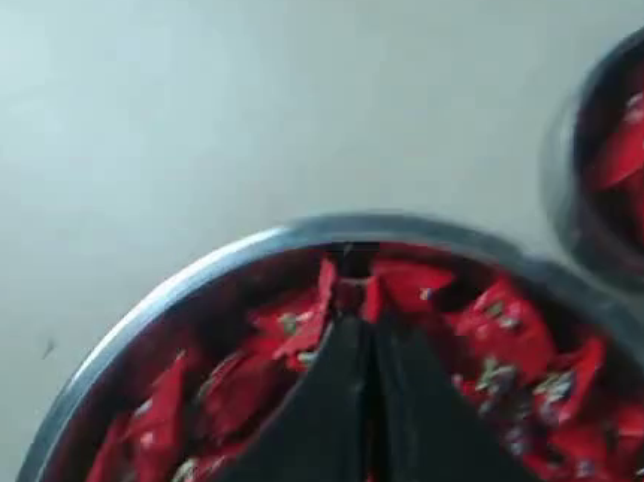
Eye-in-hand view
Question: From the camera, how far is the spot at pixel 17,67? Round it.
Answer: Its depth is about 12 in.

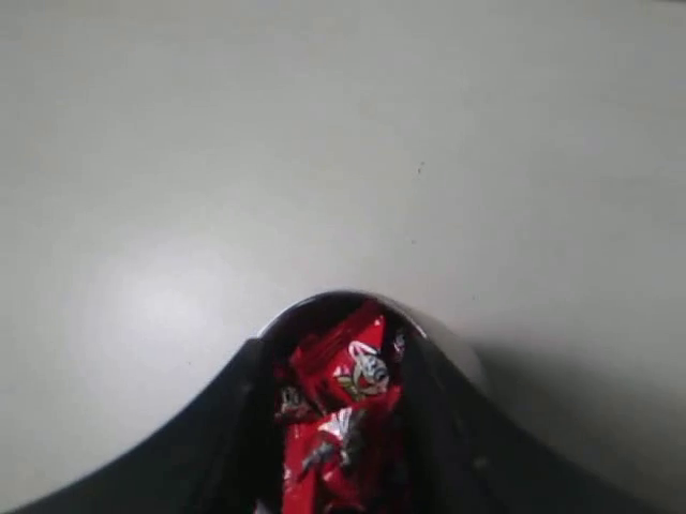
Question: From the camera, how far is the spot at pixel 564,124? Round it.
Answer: Its depth is about 9 in.

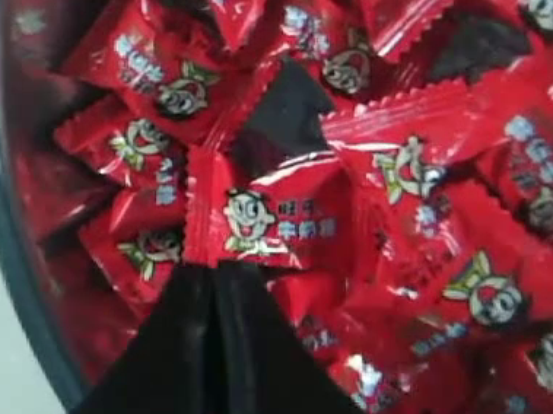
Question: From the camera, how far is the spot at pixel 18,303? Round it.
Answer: Its depth is about 6 in.

